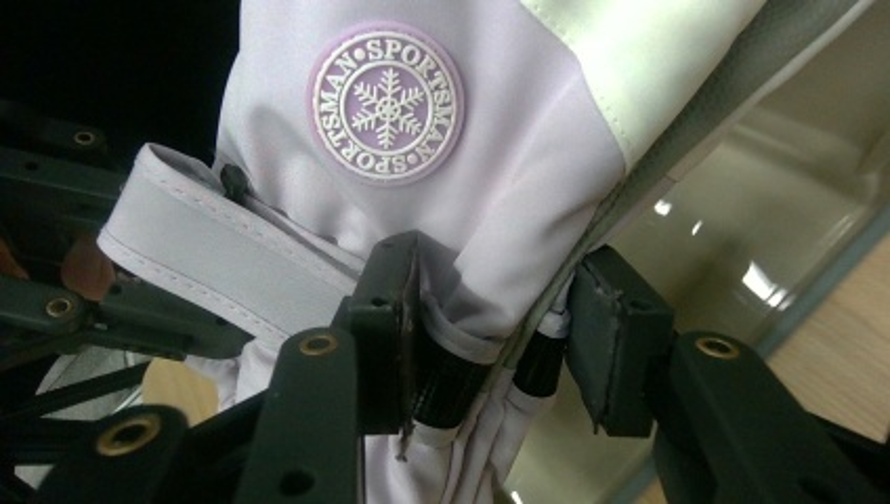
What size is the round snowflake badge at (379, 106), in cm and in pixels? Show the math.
Physical size ≈ 2.8 cm
Endpoints: (315, 128), (455, 82)
Apparent size = √((455 - 315)² + (128 - 82)²) = 147 px
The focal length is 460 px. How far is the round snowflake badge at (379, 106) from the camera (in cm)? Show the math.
Depth = focal length · physical size / apparent size = 460 · 2.8 / 147 = 8.8 cm
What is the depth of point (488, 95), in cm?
8.3
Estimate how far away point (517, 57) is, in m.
0.079
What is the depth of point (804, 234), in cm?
20.3
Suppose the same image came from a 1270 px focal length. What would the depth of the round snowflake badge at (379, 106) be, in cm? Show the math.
Depth = focal length · physical size / apparent size = 1270 · 2.8 / 147 = 24.2 cm
